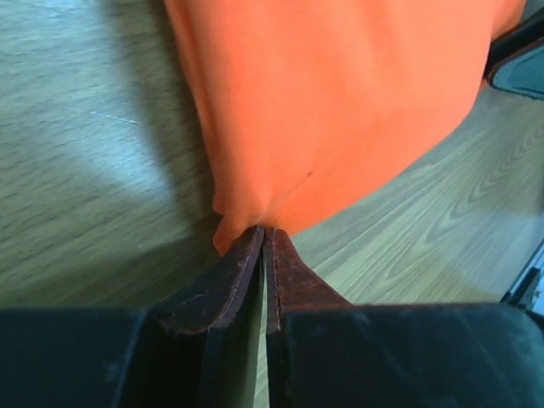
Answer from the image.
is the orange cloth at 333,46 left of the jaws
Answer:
no
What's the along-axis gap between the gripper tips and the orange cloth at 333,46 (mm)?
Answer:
about 51 mm
